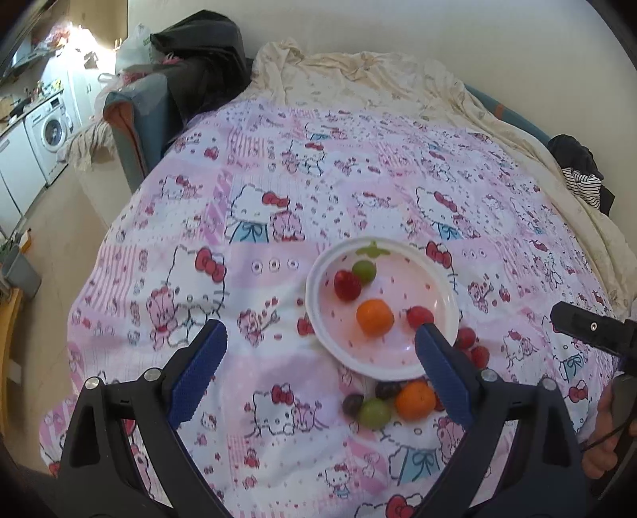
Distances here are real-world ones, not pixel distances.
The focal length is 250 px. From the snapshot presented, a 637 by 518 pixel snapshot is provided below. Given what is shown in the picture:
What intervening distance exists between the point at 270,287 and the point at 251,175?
0.732 feet

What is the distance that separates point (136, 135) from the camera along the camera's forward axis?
308 mm

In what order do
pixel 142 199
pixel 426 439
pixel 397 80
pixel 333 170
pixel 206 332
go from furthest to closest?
pixel 397 80
pixel 333 170
pixel 142 199
pixel 426 439
pixel 206 332

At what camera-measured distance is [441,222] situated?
0.396 meters

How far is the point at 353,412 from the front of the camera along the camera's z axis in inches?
7.90

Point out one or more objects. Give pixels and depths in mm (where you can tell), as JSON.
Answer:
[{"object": "red tomato", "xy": [419, 317], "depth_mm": 274}, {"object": "cream sheet", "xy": [358, 76], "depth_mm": 1055}, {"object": "strawberry", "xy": [346, 285], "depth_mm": 276}, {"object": "washing machine", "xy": [50, 130]}, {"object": "bedspread", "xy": [279, 167], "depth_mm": 430}]

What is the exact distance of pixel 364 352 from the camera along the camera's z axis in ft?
0.844

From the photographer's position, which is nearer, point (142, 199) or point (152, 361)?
point (152, 361)

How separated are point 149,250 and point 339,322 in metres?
0.257

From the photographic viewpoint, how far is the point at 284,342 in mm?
246

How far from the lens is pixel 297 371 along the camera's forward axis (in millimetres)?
223

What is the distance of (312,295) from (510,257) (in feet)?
1.225

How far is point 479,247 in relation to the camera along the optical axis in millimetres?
366

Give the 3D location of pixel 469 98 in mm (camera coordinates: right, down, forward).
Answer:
(827, -869, 962)

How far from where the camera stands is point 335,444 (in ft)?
0.601

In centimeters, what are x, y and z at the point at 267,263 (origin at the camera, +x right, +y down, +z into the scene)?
(-6.6, 1.0, 30.0)

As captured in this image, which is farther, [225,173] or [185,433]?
[225,173]

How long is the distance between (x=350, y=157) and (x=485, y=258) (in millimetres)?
338
